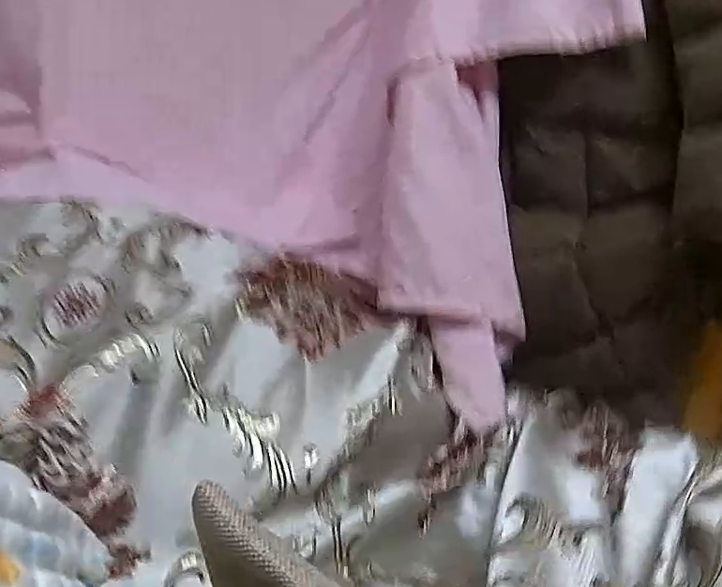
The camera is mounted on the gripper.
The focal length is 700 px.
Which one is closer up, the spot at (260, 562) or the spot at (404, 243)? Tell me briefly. The spot at (260, 562) is closer to the camera.
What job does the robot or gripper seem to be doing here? Probably handling or folding fabric
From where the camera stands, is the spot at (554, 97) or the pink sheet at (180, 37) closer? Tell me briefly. The spot at (554, 97) is closest.
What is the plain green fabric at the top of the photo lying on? The plain fabric at the top is pink, not green, and it lies on a shiny, patterned silvery fabric.
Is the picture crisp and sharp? No, it looks rather soft and smeared, with fine details blurred.
